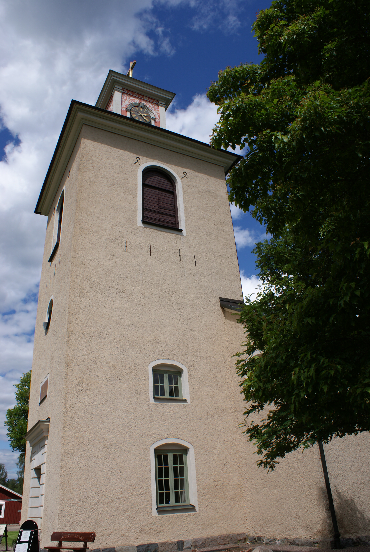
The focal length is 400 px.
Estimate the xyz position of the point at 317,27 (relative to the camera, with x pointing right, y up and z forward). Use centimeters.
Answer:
(181, 340, 541)

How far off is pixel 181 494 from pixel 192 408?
6.04ft

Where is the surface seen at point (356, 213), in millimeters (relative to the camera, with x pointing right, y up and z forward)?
(2078, 762, 4805)

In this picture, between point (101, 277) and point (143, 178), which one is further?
point (143, 178)

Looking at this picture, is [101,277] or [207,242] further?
[207,242]

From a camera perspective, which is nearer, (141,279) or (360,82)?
(360,82)

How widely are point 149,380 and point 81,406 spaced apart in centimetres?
172

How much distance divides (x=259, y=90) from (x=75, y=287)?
20.1ft

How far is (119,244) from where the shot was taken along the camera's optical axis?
10.9 metres

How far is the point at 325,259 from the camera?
5426 millimetres

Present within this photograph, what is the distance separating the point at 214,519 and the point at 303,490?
7.17 feet

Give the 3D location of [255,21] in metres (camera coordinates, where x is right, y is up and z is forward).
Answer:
(1.11, 3.99, 6.22)

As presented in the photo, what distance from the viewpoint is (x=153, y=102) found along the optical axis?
53.1ft

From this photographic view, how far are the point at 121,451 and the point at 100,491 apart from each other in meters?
0.85

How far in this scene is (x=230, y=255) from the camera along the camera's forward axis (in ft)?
42.2

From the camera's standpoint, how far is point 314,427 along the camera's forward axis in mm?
5273

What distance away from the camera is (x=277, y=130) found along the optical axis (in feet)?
17.6

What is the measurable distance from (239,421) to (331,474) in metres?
2.69

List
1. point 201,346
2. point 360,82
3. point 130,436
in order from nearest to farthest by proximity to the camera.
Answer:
point 360,82 → point 130,436 → point 201,346

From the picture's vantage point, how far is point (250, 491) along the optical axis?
923cm

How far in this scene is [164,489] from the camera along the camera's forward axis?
28.4ft

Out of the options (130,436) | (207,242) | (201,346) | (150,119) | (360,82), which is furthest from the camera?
(150,119)

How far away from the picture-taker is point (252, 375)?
556 cm
